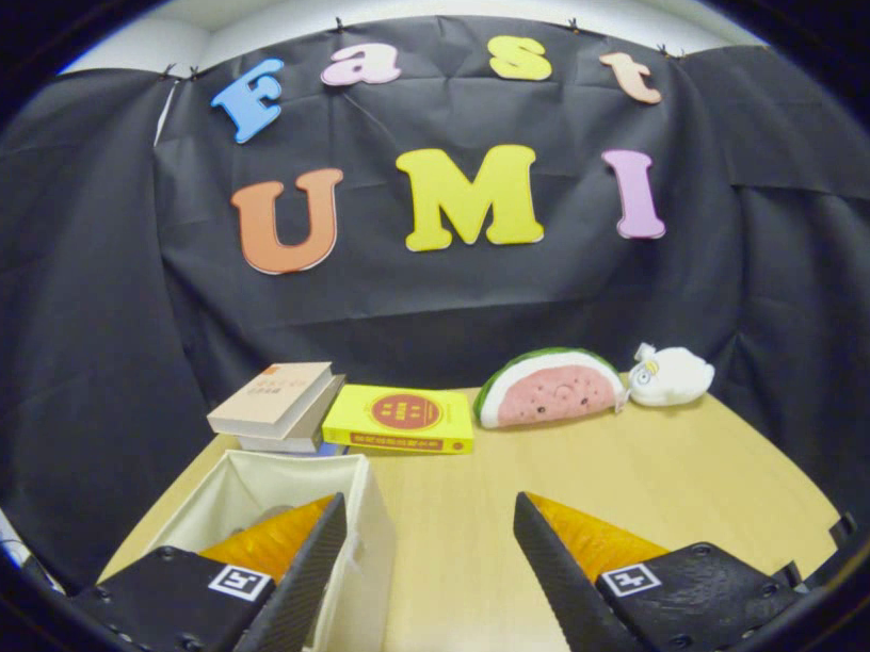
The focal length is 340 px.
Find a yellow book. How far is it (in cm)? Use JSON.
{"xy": [401, 419], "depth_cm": 59.8}
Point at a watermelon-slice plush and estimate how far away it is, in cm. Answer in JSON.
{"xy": [550, 388], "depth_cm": 60.1}
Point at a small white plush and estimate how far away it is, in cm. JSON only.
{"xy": [670, 374], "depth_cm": 58.6}
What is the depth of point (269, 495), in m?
0.350
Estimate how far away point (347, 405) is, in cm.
62.3
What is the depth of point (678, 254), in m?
0.801
